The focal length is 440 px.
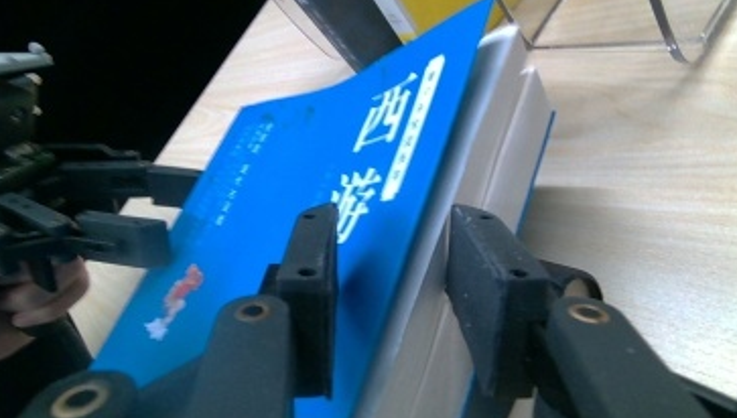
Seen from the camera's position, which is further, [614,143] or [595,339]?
[614,143]

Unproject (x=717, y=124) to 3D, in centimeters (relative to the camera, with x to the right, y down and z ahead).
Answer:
(12.3, -3.0, 15.9)

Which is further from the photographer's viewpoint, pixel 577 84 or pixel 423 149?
pixel 577 84

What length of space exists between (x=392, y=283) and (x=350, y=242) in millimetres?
26

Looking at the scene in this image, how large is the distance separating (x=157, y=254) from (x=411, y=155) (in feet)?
0.468

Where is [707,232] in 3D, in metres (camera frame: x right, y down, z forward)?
(0.108, 0.007, 0.143)

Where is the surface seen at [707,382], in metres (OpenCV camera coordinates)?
(0.094, 0.048, 0.124)

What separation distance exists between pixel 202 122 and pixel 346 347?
1.506ft

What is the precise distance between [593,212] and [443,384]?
0.102 metres

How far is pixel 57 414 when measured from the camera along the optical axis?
0.049 m

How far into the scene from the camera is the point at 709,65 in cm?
17.2

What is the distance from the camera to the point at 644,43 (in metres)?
0.195

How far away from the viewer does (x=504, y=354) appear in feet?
0.246

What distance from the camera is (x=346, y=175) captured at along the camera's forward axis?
14.8cm

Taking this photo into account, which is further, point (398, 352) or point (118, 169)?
point (118, 169)

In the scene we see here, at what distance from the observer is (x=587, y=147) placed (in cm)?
18.5

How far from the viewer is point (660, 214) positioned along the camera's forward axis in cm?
15.5

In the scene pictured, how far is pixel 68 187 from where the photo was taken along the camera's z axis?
0.830ft

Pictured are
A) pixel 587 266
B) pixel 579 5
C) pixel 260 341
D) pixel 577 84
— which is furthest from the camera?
pixel 579 5

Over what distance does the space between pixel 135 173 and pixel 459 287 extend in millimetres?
231

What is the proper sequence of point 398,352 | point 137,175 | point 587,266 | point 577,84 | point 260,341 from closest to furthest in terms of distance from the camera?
1. point 260,341
2. point 398,352
3. point 587,266
4. point 577,84
5. point 137,175

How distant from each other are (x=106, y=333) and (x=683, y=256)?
0.399 metres

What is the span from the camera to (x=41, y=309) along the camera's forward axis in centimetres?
24.3
